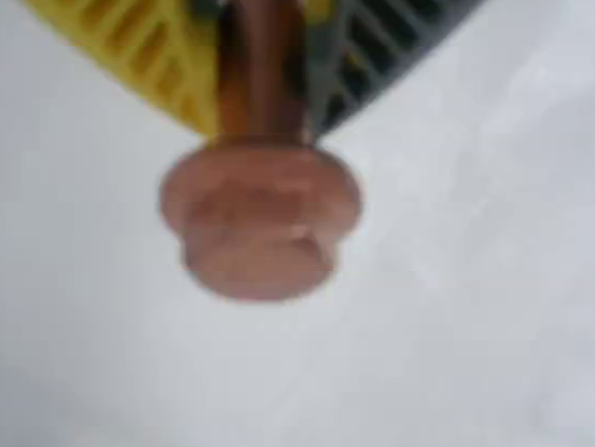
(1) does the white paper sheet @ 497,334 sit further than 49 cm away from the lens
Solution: No
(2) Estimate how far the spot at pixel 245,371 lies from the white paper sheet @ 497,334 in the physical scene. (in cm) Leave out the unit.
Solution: 12.0
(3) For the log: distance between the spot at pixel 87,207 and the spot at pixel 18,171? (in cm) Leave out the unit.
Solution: 3.2
